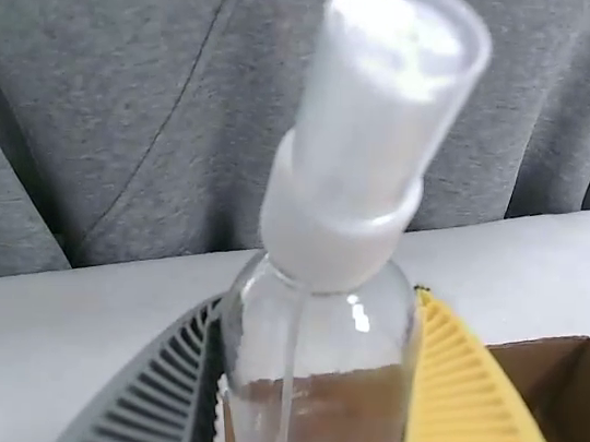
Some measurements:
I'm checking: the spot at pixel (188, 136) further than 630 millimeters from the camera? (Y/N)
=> N.
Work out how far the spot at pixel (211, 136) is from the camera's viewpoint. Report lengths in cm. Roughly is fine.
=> Roughly 33 centimeters from the viewpoint.
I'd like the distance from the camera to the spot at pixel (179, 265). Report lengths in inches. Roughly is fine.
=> It's about 14 inches away.
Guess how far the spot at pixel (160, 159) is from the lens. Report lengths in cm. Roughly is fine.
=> Depth: 34 centimeters.
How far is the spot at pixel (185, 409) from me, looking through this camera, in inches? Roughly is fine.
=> 4 inches or so.
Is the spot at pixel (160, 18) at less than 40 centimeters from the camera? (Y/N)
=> Y.
